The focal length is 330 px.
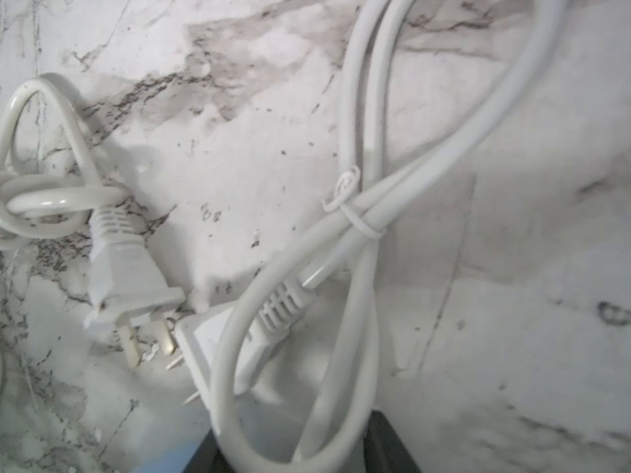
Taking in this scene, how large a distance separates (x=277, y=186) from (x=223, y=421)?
0.068 metres

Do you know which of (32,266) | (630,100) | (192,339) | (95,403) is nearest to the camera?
(630,100)

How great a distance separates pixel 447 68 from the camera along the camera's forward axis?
96mm

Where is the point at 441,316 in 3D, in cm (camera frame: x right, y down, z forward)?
(3.4, 2.0, 9.0)

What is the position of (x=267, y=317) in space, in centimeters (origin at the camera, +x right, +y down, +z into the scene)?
(-1.4, 2.1, 9.4)

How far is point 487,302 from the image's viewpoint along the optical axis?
0.284 feet

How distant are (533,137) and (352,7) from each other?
2.63 inches

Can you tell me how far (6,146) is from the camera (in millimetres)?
177

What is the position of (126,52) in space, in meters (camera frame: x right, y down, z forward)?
(-0.086, -0.077, 0.150)

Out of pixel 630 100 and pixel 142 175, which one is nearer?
pixel 630 100

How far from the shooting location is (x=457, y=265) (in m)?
0.090

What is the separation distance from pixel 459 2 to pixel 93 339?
0.178 meters

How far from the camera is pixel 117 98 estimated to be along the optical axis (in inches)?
5.90

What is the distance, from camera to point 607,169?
0.263 feet

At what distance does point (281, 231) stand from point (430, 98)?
58 mm

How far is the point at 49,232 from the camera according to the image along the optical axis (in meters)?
0.136

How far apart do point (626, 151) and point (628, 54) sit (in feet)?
0.070

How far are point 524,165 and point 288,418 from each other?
0.095 metres

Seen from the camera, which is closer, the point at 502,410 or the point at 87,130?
the point at 502,410

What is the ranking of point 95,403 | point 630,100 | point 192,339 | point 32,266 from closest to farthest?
point 630,100, point 192,339, point 95,403, point 32,266

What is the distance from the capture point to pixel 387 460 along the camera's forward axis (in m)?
0.075

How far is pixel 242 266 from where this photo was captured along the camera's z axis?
0.115 metres

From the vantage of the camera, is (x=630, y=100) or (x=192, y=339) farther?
(x=192, y=339)
